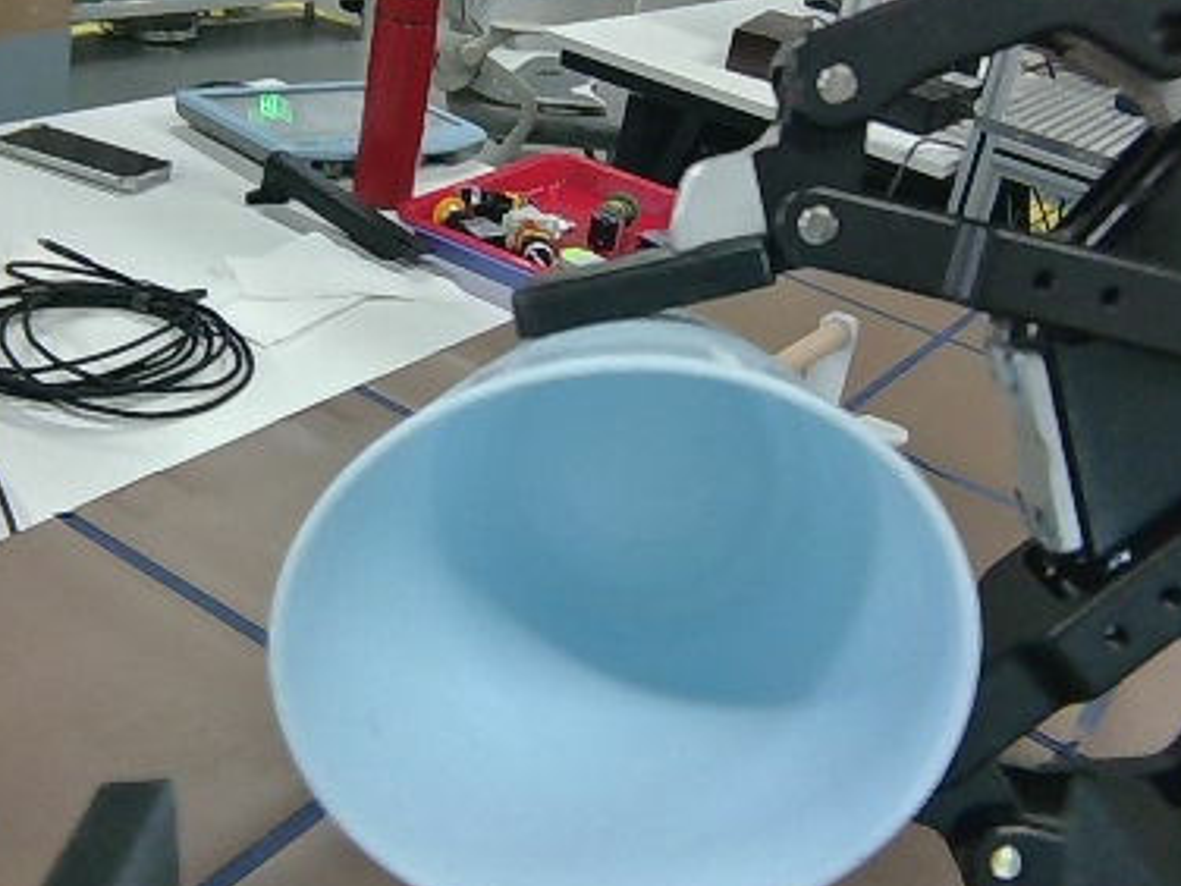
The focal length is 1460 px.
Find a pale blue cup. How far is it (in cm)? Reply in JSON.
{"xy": [629, 626], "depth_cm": 24.8}
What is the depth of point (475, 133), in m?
1.640
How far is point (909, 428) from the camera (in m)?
1.039
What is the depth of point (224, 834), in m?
0.588
